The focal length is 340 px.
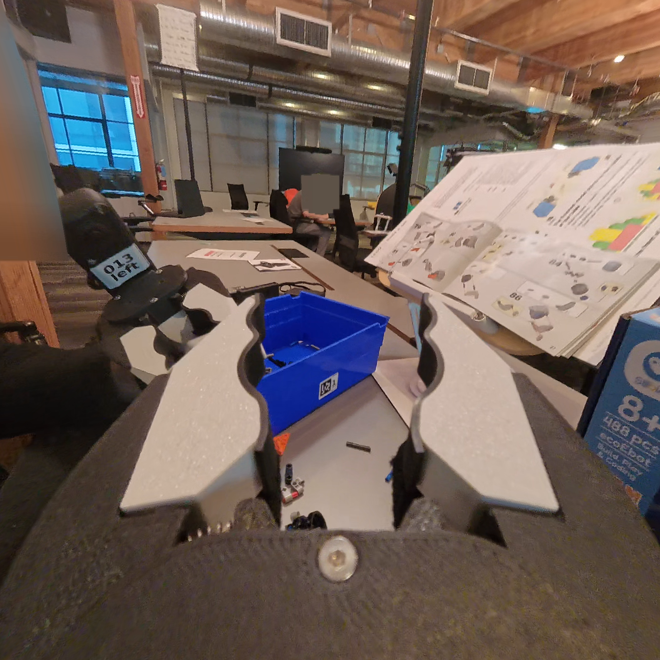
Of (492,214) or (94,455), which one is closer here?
(94,455)

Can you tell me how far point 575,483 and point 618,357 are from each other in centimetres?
27.3

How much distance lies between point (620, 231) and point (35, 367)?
650mm

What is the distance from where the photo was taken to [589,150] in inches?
17.01

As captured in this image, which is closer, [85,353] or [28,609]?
[28,609]

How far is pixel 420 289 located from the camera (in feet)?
1.497

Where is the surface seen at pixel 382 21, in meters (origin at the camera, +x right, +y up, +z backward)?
(0.725, 4.169, -4.468)

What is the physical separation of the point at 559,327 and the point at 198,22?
5122mm

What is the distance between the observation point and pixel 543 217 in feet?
1.366

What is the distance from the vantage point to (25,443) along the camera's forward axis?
654mm

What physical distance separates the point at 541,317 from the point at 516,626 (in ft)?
1.142

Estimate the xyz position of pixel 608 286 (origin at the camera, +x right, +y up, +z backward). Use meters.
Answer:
(0.267, 0.042, -0.310)

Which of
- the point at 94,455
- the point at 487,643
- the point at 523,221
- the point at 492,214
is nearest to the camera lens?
the point at 487,643

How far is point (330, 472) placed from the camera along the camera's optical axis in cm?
38.5

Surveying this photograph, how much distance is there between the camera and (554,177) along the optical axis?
0.446m

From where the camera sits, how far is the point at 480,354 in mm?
96

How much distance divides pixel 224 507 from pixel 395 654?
39 mm

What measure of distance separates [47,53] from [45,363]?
647.2 cm

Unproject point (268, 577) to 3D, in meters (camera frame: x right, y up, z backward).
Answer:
(-0.009, -0.035, -0.048)

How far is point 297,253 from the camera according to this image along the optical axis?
1.683 metres

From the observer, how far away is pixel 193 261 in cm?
138.0

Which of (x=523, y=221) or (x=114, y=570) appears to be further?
(x=523, y=221)

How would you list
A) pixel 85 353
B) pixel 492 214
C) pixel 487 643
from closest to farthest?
1. pixel 487 643
2. pixel 85 353
3. pixel 492 214
